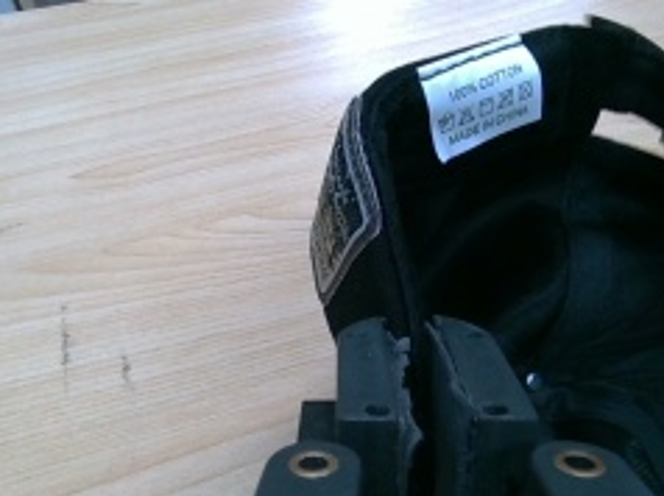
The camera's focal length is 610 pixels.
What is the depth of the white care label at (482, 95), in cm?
16.4
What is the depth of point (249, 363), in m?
0.218
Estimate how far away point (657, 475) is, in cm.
18.5
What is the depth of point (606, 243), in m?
0.197
